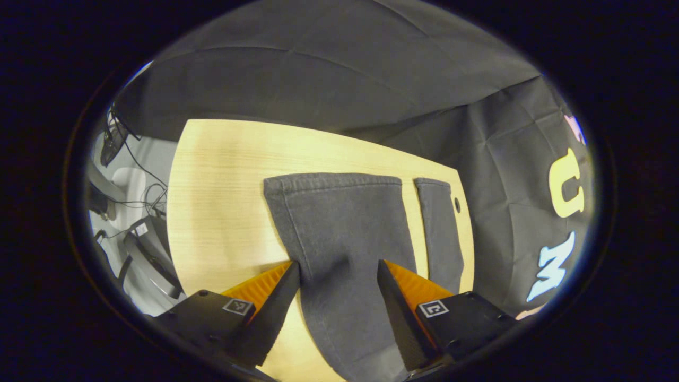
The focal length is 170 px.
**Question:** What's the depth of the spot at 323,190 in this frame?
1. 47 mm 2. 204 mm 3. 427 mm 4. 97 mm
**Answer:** 2. 204 mm

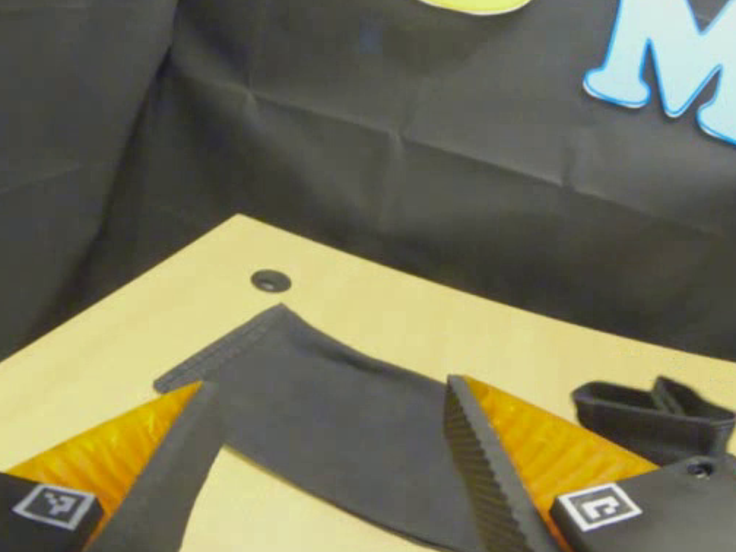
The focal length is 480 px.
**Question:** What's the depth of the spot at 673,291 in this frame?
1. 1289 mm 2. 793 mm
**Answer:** 2. 793 mm

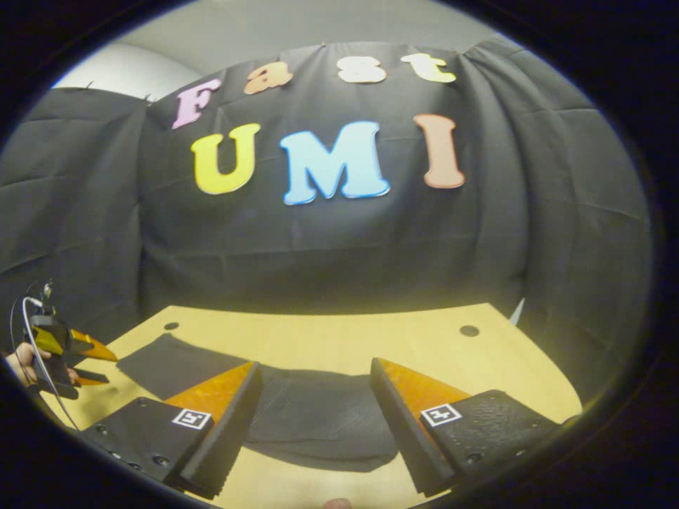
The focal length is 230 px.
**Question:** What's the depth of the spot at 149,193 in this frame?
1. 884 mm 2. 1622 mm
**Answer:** 1. 884 mm

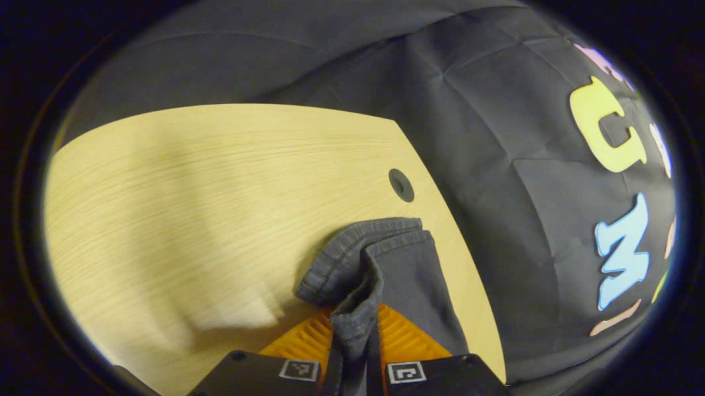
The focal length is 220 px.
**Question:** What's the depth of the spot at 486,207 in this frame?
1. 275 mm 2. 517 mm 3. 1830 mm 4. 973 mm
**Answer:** 2. 517 mm

